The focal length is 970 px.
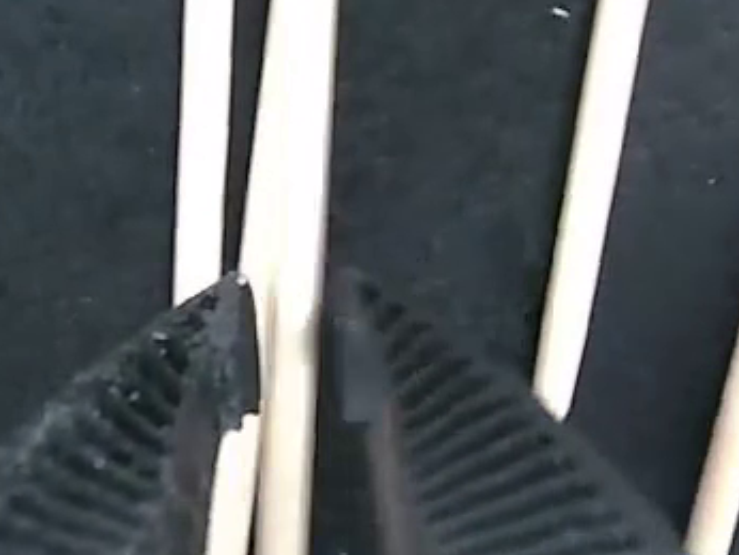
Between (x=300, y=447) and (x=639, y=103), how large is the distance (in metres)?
0.064

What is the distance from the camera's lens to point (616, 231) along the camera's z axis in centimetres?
13.4

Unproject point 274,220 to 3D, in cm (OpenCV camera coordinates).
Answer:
(-1.2, -0.7, 12.5)

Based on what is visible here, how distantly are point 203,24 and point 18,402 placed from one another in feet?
0.178

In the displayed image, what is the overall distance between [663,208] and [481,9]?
0.037 m

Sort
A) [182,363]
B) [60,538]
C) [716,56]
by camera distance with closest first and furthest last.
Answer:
[60,538] → [182,363] → [716,56]

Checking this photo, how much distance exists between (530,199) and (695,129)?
25mm

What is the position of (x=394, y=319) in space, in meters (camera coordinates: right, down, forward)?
(0.003, 0.005, 0.117)

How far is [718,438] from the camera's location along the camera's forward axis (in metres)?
0.142

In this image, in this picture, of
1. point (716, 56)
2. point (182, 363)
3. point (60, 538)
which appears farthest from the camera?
point (716, 56)

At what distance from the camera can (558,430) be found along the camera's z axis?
0.333 ft

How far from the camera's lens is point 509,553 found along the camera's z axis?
8.9cm

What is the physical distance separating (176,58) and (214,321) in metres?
0.033

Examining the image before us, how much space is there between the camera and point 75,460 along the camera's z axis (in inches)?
3.80

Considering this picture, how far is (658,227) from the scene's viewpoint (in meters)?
0.135

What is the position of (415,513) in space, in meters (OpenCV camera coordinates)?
(0.004, 0.022, 0.093)

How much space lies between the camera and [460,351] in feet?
0.367

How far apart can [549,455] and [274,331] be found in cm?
4.2

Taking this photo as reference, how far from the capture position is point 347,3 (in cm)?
12.1

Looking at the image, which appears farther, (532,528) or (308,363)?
(308,363)

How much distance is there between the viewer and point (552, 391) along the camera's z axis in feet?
0.446

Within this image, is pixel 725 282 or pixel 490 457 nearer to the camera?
pixel 490 457
